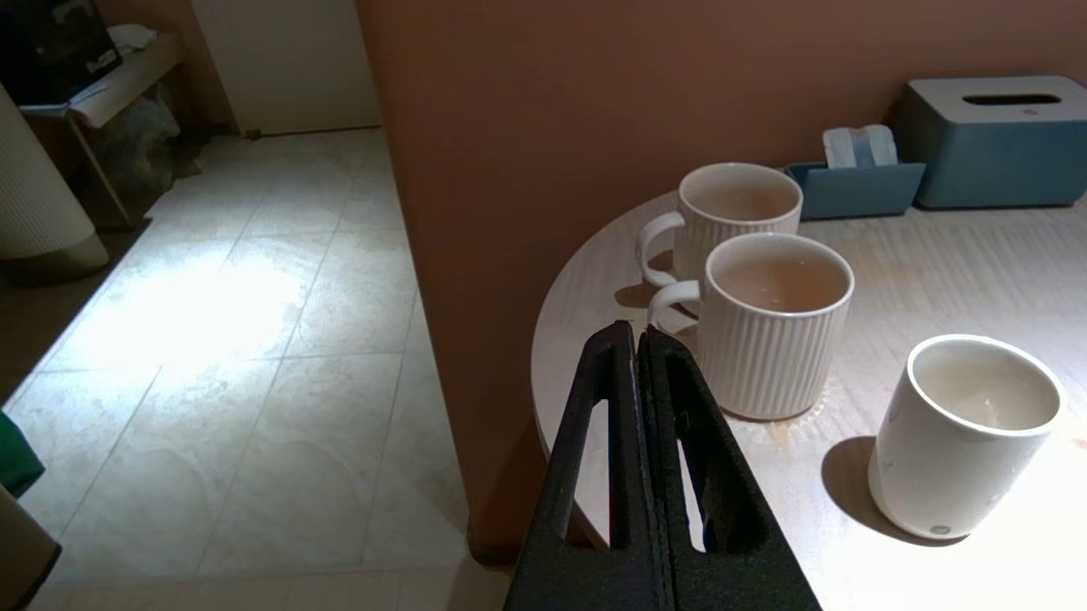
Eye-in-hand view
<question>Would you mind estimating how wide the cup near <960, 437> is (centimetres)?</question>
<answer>It measures about 7.4 centimetres.</answer>
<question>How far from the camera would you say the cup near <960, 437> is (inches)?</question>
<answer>That's 12.9 inches.</answer>
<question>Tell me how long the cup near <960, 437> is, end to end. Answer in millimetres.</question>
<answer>I make the cup near <960, 437> about 118 millimetres.</answer>
